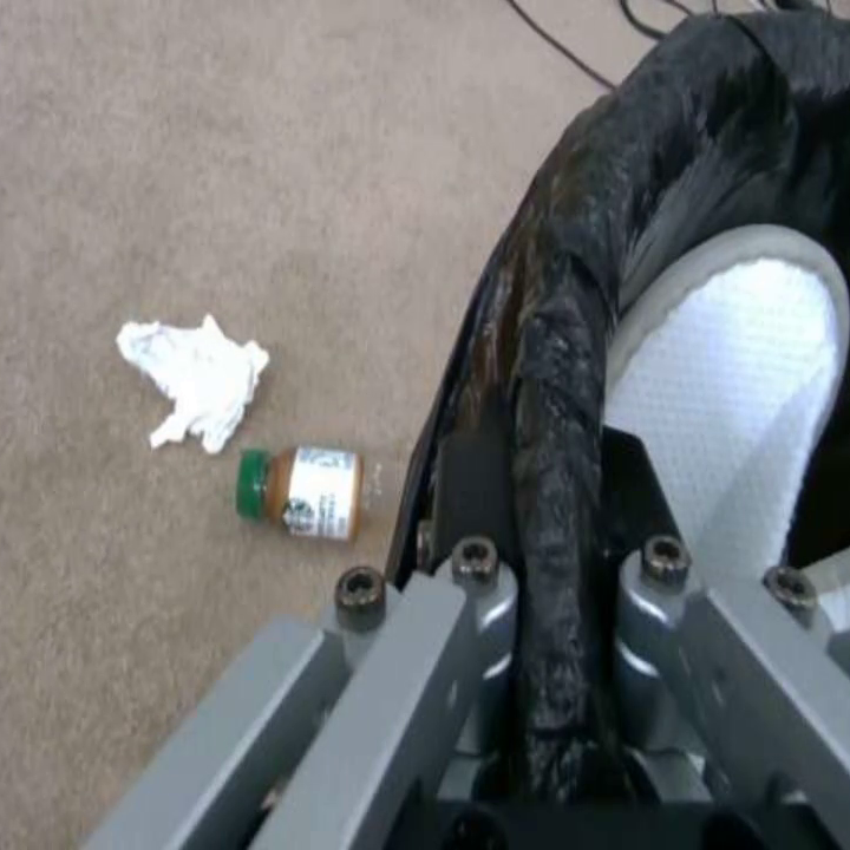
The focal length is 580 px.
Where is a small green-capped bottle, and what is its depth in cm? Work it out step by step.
Location: (305, 491)
Endpoints: (237, 485), (359, 497)
Span in pixels = √((359 − 237)² + (497 − 485)²) = 123 px
Real span ≈ 9.1 cm
Distance = focal length × real span / span in pixels = 580 × 9.1 / 123 = 42.9 cm
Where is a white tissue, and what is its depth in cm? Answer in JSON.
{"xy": [196, 377], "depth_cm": 47.7}
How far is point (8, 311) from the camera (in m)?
0.49
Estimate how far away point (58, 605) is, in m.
0.39
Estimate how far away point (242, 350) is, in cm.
50.2
